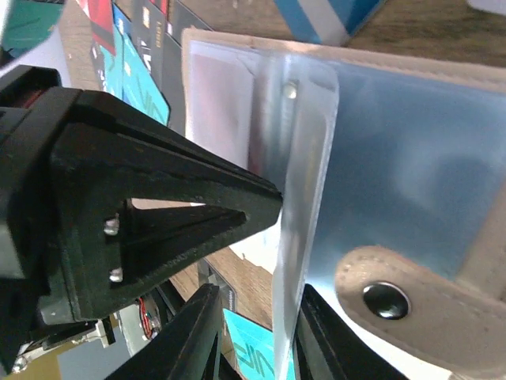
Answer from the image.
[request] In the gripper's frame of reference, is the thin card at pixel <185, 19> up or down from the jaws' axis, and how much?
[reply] 0.085 meters up
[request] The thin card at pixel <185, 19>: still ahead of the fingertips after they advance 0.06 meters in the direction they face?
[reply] Yes
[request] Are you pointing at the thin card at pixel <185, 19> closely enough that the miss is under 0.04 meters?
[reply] No
